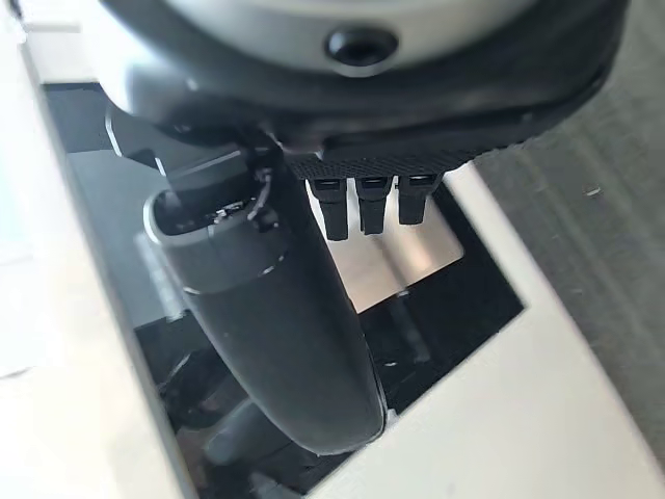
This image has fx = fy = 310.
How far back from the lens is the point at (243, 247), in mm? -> 62 mm
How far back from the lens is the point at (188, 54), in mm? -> 41 mm
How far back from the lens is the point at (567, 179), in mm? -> 580 mm
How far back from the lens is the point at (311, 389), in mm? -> 92 mm
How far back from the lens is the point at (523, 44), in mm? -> 42 mm
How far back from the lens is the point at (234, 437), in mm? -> 313 mm
